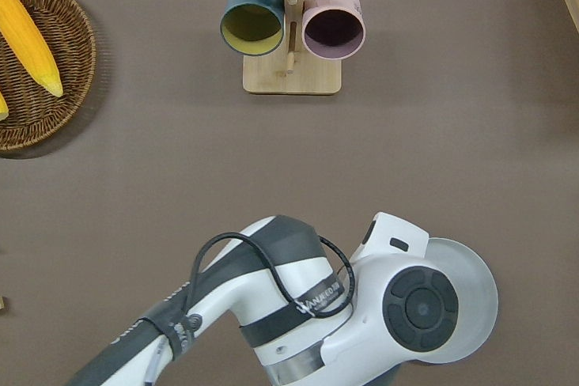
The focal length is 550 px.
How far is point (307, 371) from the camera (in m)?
0.454
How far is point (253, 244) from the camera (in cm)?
46.8
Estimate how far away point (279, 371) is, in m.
0.465
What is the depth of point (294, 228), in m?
0.486
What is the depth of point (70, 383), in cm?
39.0
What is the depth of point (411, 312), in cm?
44.0
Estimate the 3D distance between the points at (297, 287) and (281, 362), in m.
0.064
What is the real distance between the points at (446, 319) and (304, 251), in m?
0.130
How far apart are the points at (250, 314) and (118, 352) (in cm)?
11.5
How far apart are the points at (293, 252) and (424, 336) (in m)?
0.126
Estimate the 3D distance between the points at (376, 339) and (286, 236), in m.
0.112
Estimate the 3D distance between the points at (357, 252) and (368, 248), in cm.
1.4
